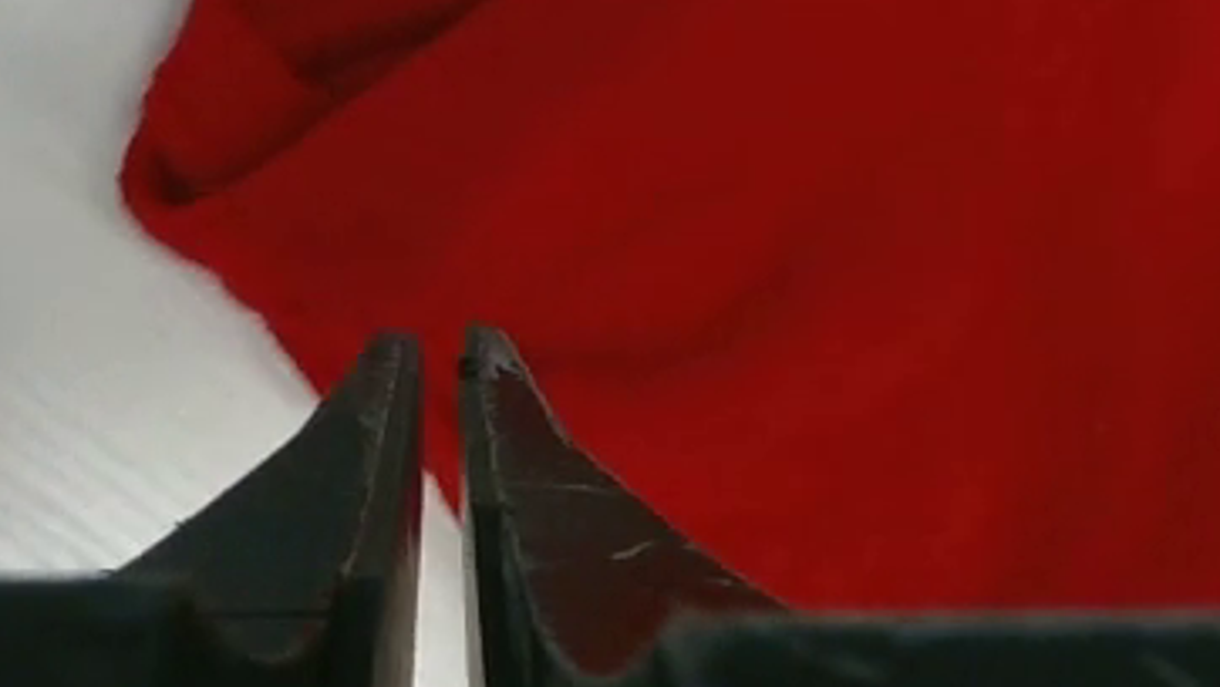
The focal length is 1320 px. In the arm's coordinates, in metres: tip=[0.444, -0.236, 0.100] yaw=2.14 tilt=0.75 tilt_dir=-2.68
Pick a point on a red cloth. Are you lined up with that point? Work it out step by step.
Red cloth: pixel (955, 166)
Spot straight below the gripper: (400, 254)
Error right in the image ≈ 0.099 m
Error up in the image ≈ 0.012 m
Image right, in the arm's axes = (cos(yaw), sin(yaw)) = (cos(2.14), sin(2.14)) = (-0.539, 0.842)
Image up, in the arm's axes = (-sin(yaw), cos(yaw)) = (-0.842, -0.539)
Move = error right * image right + error up * image up = 0.099 * (-0.539, 0.842) + 0.012 * (-0.842, -0.539) = (-0.063, 0.077) m
New position = tip + move = (0.444, -0.236) + (-0.063, 0.077) = (0.381, -0.159) m
Length of the move = sqrt((-0.063)^2 + 0.077^2) = 0.099 m
Lined up (within 0.02 m)? 0.099 >= 0.02, so no
